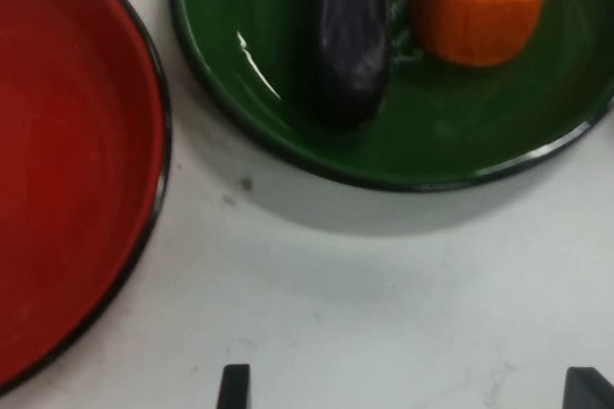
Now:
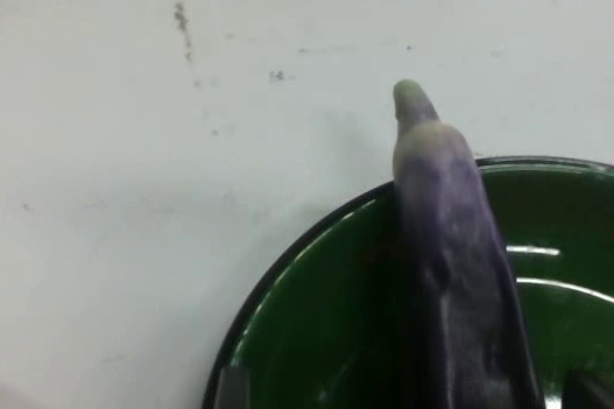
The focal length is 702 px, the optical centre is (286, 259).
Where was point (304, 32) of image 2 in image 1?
out of view
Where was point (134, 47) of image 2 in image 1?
out of view
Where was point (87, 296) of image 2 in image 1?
out of view
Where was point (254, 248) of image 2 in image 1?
out of view
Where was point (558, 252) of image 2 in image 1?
out of view
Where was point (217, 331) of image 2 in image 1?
out of view
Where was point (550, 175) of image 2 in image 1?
out of view
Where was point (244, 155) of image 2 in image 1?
out of view
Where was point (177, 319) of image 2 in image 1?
out of view
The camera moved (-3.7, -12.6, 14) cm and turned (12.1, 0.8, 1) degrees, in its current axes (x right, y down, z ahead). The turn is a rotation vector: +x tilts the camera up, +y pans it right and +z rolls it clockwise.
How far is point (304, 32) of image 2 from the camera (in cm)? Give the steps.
Same point in image 1: out of view, so can't triangulate
Depth by eye ~ 33.3 cm
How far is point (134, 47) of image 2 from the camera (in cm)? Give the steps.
Same point in image 1: out of view, so can't triangulate
Depth by eye ~ 33.2 cm
